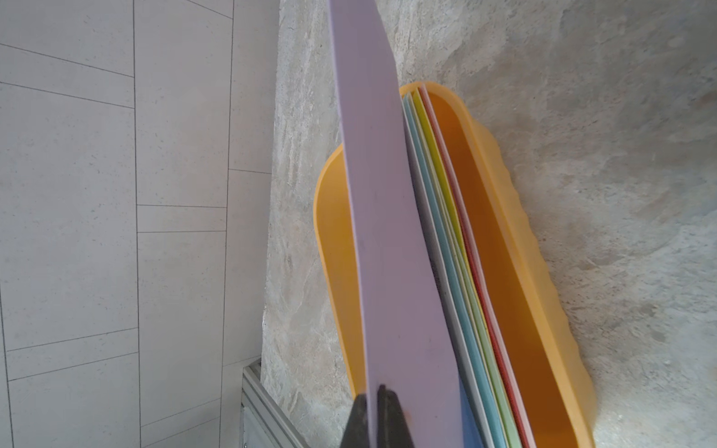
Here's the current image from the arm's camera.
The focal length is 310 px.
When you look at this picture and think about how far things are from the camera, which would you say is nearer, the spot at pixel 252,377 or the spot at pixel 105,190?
spot at pixel 105,190
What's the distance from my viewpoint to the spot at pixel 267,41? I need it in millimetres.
546
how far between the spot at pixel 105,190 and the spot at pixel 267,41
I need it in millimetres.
334
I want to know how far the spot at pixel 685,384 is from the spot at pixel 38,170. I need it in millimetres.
644
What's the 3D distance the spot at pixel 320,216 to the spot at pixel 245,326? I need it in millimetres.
417
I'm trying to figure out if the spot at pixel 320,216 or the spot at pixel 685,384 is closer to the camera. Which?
spot at pixel 685,384
